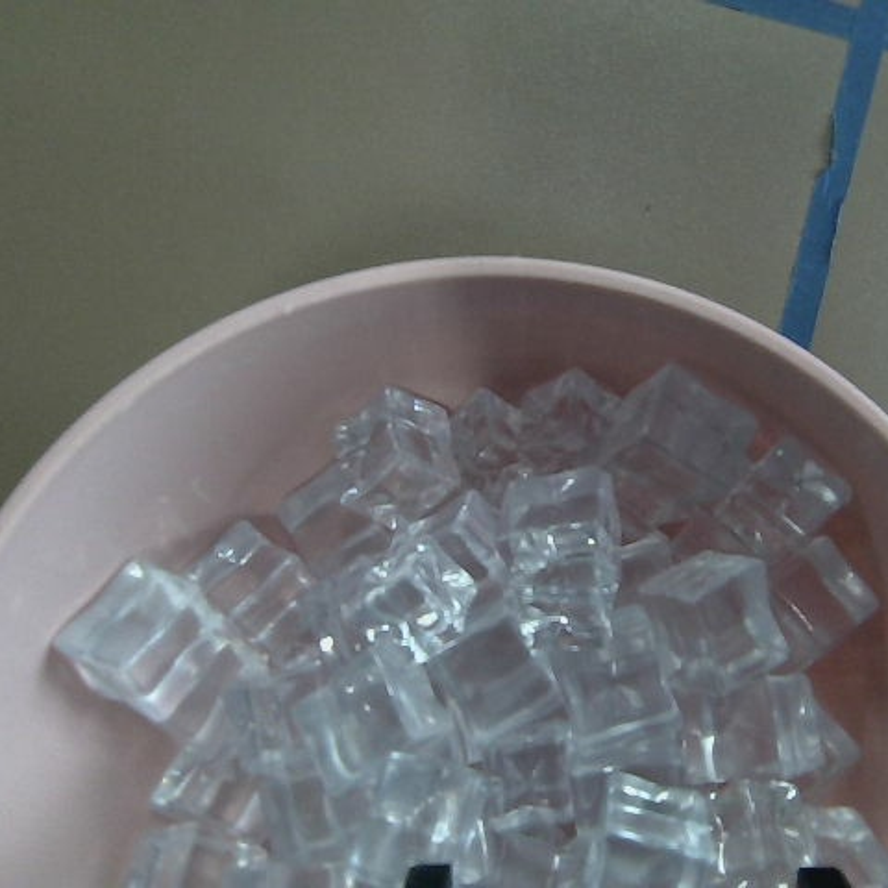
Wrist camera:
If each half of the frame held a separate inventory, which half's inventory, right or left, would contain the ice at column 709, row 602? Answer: right
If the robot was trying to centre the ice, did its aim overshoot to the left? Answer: yes
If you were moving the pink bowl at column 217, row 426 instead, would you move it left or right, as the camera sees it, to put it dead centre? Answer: right
